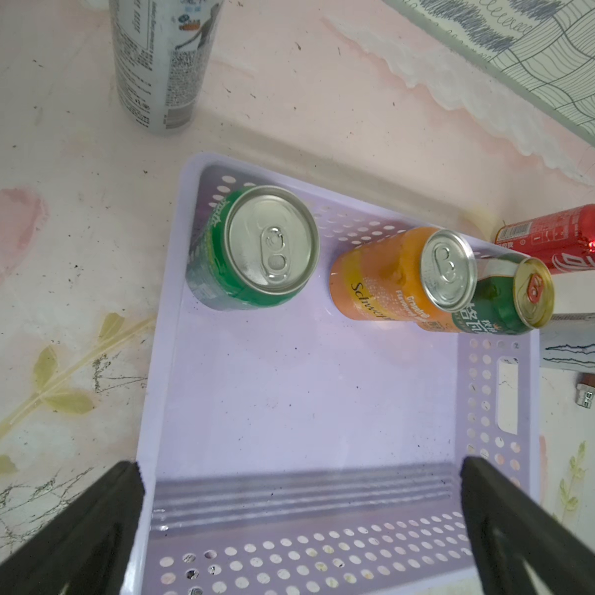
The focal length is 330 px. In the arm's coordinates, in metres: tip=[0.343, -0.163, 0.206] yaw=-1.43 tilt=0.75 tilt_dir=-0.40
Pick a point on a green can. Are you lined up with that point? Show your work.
Green can: pixel (255, 249)
Spot straight below the gripper: (197, 394)
Offset right in the picture: about 0.008 m
Offset up in the picture: about 0.082 m
Picture right, in the arm's axes = (cos(yaw), sin(yaw)) = (cos(-1.43), sin(-1.43)) = (0.140, -0.990)
Picture up, in the arm's axes = (-sin(yaw), cos(yaw)) = (0.990, 0.140)
Move = offset right * picture right + offset up * picture up = 0.008 * (0.140, -0.990) + 0.082 * (0.990, 0.140) = (0.082, 0.004) m
New position = tip + move = (0.343, -0.163) + (0.082, 0.004) = (0.425, -0.159) m
Length of the move = sqrt(0.082^2 + 0.004^2) = 0.082 m
Lined up (within 0.02 m)? 0.082 >= 0.02, so no
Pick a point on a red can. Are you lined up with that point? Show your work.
Red can: pixel (575, 238)
Spot straight below the gripper: (197, 394)
Offset right in the picture: about 0.356 m
Offset up in the picture: about 0.137 m
Picture right, in the arm's axes = (cos(yaw), sin(yaw)) = (cos(-1.43), sin(-1.43)) = (0.140, -0.990)
Picture up, in the arm's axes = (-sin(yaw), cos(yaw)) = (0.990, 0.140)
Move = offset right * picture right + offset up * picture up = 0.356 * (0.140, -0.990) + 0.137 * (0.990, 0.140) = (0.185, -0.333) m
New position = tip + move = (0.343, -0.163) + (0.185, -0.333) = (0.528, -0.496) m
Length of the move = sqrt(0.185^2 + (-0.333)^2) = 0.381 m
Lined up (within 0.02 m)? 0.381 >= 0.02, so no
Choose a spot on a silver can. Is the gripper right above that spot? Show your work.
Silver can: pixel (162, 29)
Spot straight below the gripper: (197, 394)
Offset right in the picture: about -0.043 m
Offset up in the picture: about 0.183 m
Picture right, in the arm's axes = (cos(yaw), sin(yaw)) = (cos(-1.43), sin(-1.43)) = (0.140, -0.990)
Picture up, in the arm's axes = (-sin(yaw), cos(yaw)) = (0.990, 0.140)
Move = offset right * picture right + offset up * picture up = -0.043 * (0.140, -0.990) + 0.183 * (0.990, 0.140) = (0.175, 0.068) m
New position = tip + move = (0.343, -0.163) + (0.175, 0.068) = (0.518, -0.095) m
Length of the move = sqrt(0.175^2 + 0.068^2) = 0.188 m
Lined up (within 0.02 m)? 0.188 >= 0.02, so no
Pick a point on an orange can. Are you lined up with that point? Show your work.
Orange can: pixel (407, 275)
Spot straight below the gripper: (197, 394)
Offset right in the picture: about 0.117 m
Offset up in the picture: about 0.079 m
Picture right, in the arm's axes = (cos(yaw), sin(yaw)) = (cos(-1.43), sin(-1.43)) = (0.140, -0.990)
Picture up, in the arm's axes = (-sin(yaw), cos(yaw)) = (0.990, 0.140)
Move = offset right * picture right + offset up * picture up = 0.117 * (0.140, -0.990) + 0.079 * (0.990, 0.140) = (0.095, -0.105) m
New position = tip + move = (0.343, -0.163) + (0.095, -0.105) = (0.438, -0.268) m
Length of the move = sqrt(0.095^2 + (-0.105)^2) = 0.142 m
Lined up (within 0.02 m)? 0.142 >= 0.02, so no
